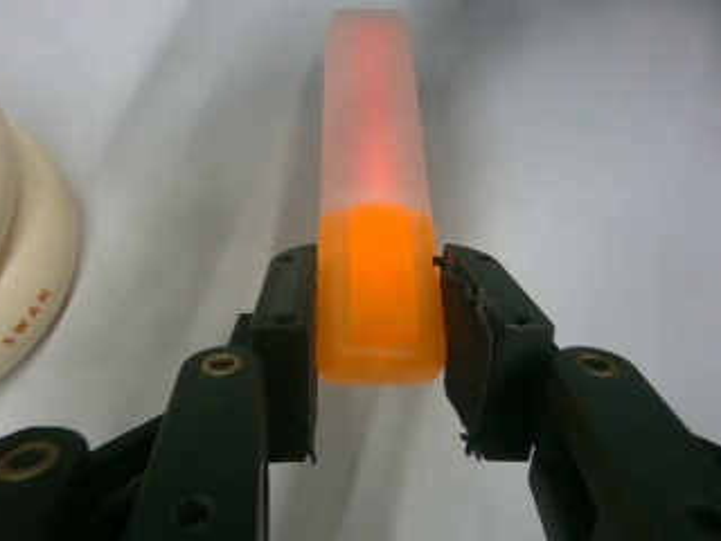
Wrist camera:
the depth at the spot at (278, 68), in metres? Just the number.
0.189
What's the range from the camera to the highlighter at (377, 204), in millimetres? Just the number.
94
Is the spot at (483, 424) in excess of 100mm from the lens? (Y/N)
N
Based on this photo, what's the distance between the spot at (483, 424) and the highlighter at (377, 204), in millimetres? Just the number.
43
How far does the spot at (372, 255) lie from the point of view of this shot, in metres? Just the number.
0.088
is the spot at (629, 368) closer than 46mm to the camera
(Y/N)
N
